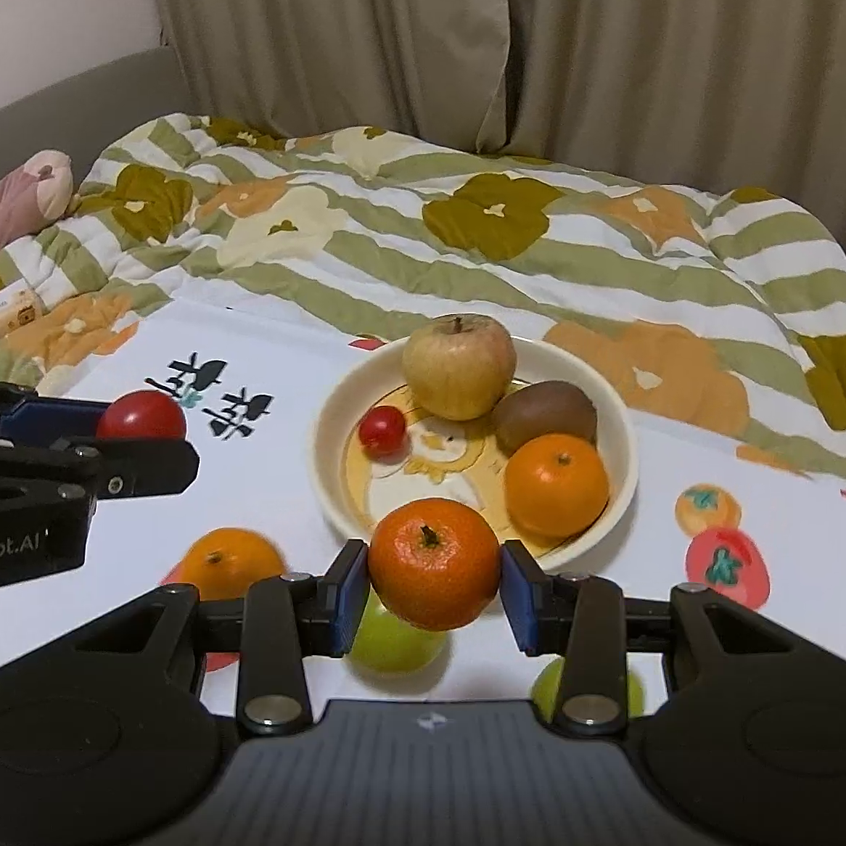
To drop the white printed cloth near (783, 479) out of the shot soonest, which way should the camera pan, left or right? left
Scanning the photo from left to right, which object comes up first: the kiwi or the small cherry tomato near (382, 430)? the small cherry tomato
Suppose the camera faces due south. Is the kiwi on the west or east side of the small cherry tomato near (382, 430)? west
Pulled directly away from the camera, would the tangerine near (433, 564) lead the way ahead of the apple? no
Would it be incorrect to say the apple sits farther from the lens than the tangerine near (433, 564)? no
